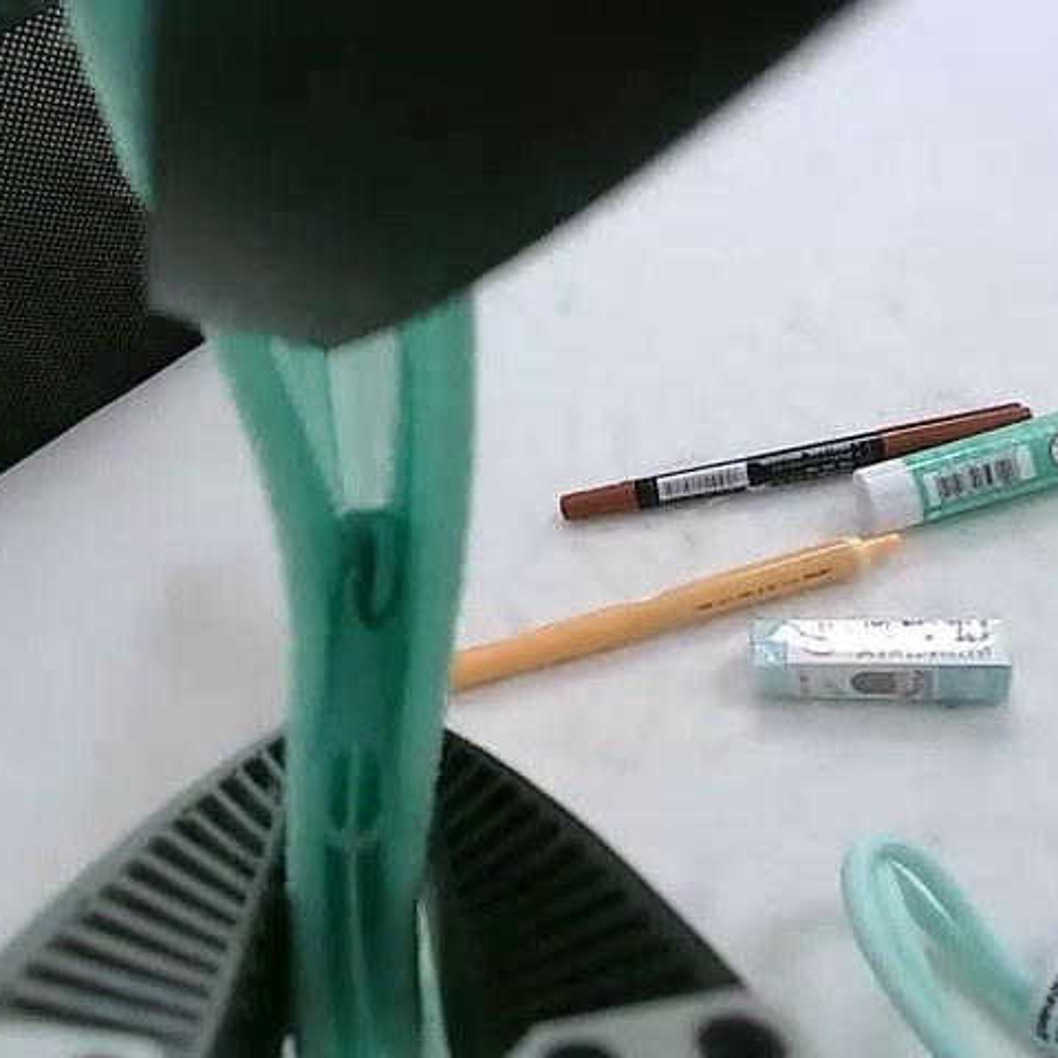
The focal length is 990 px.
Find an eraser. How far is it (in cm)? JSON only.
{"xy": [878, 657], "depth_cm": 25.0}
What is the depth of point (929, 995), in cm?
19.6
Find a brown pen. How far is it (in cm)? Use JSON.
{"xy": [801, 463], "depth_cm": 30.6}
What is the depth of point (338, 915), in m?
0.095
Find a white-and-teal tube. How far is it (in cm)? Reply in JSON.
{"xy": [981, 468], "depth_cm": 27.3}
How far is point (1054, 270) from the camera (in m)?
0.333
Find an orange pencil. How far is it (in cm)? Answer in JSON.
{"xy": [677, 605], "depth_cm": 29.0}
